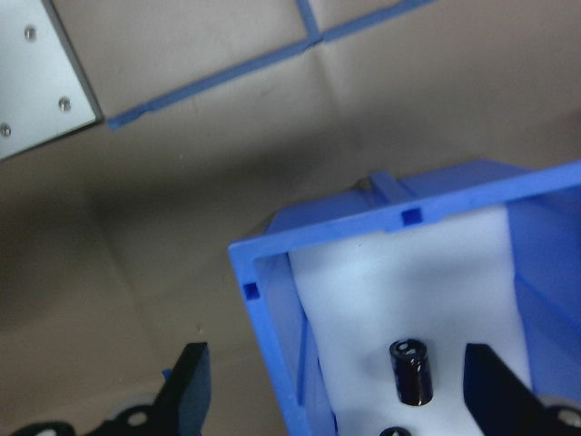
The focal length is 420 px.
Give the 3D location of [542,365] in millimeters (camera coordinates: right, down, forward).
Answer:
(191, 113, 322)

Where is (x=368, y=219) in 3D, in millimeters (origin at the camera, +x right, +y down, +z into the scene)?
(39, 1, 219)

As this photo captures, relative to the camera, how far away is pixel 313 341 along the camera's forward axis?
13.97 inches

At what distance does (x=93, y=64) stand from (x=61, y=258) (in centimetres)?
17.6

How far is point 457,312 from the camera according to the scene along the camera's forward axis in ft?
1.131

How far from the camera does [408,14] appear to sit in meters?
0.322

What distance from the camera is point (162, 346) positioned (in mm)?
400

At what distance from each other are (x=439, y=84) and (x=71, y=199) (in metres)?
0.328

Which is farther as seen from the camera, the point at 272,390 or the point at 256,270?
the point at 272,390

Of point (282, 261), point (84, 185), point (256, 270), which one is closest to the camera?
point (256, 270)

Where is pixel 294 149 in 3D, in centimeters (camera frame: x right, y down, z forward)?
(0.0, -5.8, 35.1)

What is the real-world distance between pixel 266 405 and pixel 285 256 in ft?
0.551

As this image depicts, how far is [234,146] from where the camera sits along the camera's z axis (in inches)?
13.92

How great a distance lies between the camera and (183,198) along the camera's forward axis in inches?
14.45

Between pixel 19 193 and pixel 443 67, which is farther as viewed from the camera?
pixel 19 193

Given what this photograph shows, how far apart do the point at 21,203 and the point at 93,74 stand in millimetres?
136

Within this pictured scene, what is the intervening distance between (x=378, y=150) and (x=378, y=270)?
0.099m

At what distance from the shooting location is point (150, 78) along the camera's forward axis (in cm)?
34.6

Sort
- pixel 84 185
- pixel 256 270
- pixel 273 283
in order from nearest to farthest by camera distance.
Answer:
pixel 256 270 < pixel 273 283 < pixel 84 185

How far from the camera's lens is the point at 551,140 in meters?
0.336

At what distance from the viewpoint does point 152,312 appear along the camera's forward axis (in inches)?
15.45

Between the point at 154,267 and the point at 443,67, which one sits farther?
the point at 154,267

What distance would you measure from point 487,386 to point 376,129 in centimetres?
25.3
